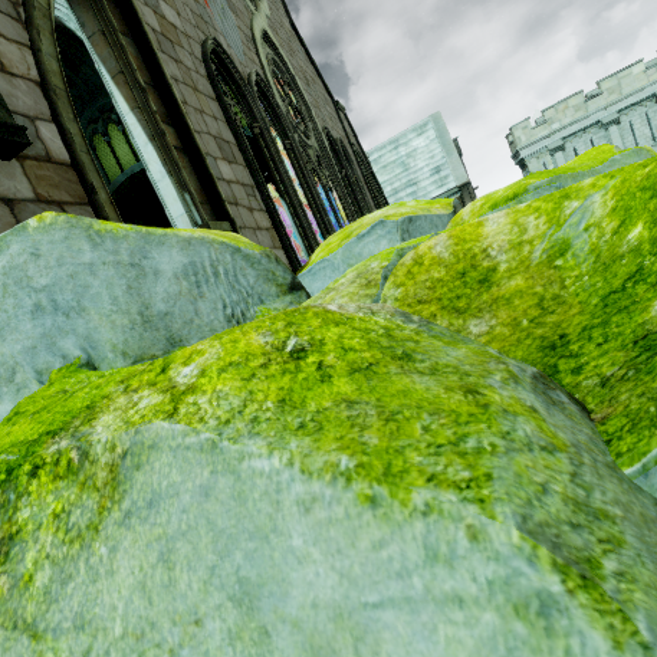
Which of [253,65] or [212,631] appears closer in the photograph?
[212,631]

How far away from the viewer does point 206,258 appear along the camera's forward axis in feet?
9.08

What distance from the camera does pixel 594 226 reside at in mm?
1624

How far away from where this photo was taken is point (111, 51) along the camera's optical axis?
707cm

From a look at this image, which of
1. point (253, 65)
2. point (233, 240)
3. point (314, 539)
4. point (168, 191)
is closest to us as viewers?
point (314, 539)

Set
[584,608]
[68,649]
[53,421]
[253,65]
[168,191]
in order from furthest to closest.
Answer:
[253,65] > [168,191] > [53,421] > [68,649] > [584,608]

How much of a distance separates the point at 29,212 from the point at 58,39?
824 inches

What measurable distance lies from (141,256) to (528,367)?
89.2 inches

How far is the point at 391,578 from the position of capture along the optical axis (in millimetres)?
647

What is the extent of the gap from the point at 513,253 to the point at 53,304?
2295 millimetres

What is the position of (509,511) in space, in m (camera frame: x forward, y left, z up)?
(0.63, -0.25, -0.26)

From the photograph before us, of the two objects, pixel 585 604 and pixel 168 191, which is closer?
pixel 585 604

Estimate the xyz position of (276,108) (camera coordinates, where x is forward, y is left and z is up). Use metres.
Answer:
(12.96, 1.41, 5.82)

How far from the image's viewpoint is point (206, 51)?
9429 millimetres

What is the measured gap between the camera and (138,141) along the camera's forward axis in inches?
283

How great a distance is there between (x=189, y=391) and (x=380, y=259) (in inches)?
70.9

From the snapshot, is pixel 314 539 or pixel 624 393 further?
pixel 624 393

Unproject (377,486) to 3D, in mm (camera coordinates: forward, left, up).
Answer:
(707, -77, -252)

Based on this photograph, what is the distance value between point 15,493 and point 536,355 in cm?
141

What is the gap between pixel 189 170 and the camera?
25.0 feet

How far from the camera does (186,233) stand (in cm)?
280

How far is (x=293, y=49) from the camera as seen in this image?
62.1 ft

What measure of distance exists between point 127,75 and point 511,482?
826 cm
